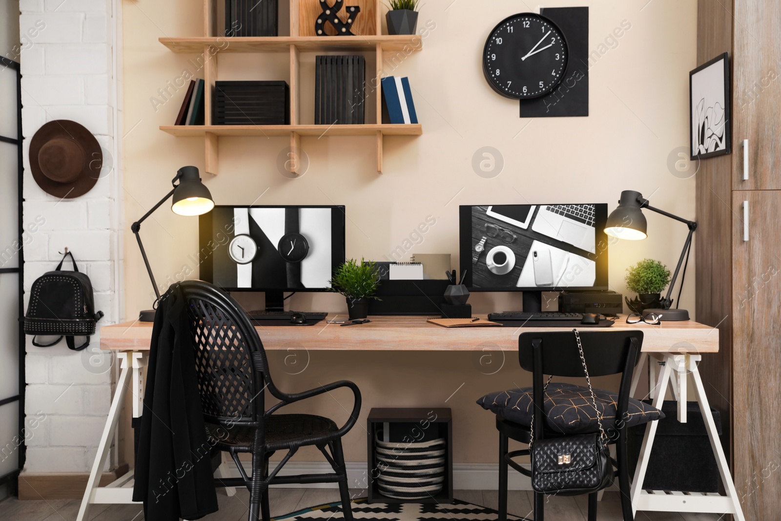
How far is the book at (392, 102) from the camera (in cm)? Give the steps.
Edges: (386, 77), (397, 123)
Physical size ≈ 21.2 cm
Size in the image = √((397 − 386)² + (123 − 77)²) = 47 px
Focal length ≈ 560 px
Depth = focal length × physical size / size in the image = 560 × 21.2 / 47 = 252.6 cm
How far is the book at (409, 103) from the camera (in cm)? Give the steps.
Edges: (404, 76), (414, 123)
Physical size ≈ 21.2 cm
Size in the image = √((414 − 404)² + (123 − 76)²) = 48 px
Depth = focal length × physical size / size in the image = 560 × 21.2 / 48 = 247.3 cm
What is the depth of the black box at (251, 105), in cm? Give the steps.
Edges: (214, 103), (289, 102)
Physical size ≈ 33.6 cm
Size in the image = √((289 − 214)² + (103 − 102)²) = 75 px
Depth = focal length × physical size / size in the image = 560 × 33.6 / 75 = 250.9 cm
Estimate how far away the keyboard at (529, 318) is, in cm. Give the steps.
Edges: (488, 318), (581, 318)
Physical size ≈ 36.2 cm
Size in the image = 581 − 488 = 93 px
Depth = focal length × physical size / size in the image = 560 × 36.2 / 93 = 218.0 cm
